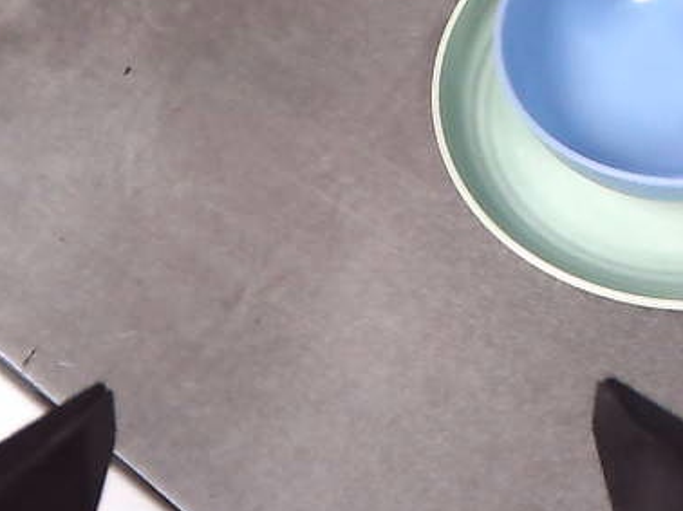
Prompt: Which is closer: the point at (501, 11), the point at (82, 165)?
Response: The point at (501, 11)

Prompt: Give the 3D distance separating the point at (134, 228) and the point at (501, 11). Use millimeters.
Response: About 203 mm

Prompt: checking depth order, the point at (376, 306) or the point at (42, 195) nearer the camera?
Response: The point at (376, 306)

